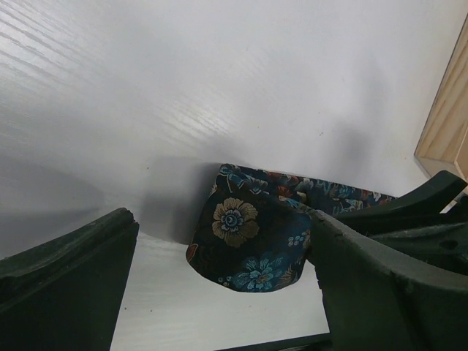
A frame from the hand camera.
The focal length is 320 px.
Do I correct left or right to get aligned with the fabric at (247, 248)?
right

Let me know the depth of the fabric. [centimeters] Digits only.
16.5

